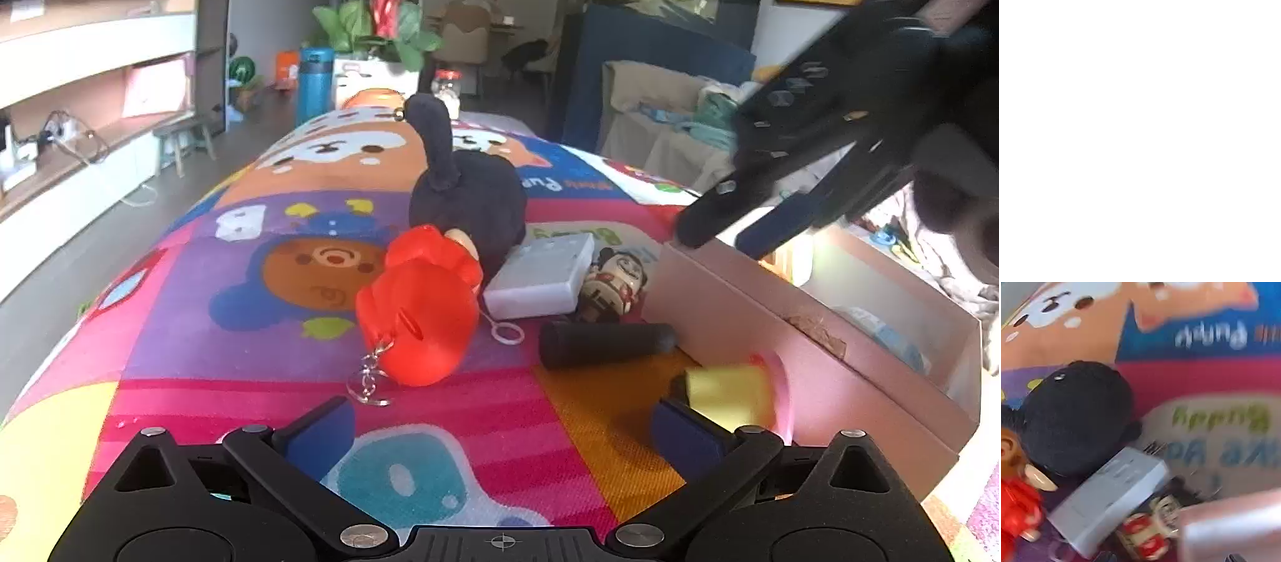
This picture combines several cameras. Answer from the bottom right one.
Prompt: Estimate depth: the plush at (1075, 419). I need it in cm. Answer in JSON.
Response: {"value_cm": 24.9}

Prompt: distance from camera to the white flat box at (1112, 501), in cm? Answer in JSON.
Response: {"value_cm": 23.8}

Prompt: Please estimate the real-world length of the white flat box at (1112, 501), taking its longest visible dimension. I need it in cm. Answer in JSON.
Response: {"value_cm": 7.4}

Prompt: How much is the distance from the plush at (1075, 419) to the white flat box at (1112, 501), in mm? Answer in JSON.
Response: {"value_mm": 59}

